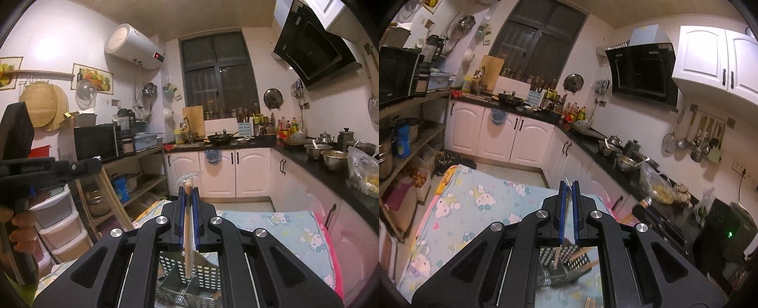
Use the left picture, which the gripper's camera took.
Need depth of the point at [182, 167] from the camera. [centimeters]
The camera is 175.5 centimeters from the point at [182, 167].
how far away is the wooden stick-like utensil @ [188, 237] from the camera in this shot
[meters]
0.108 meters from the camera.
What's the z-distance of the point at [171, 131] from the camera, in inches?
Estimated at 86.8 inches.
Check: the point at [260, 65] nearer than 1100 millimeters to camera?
nope
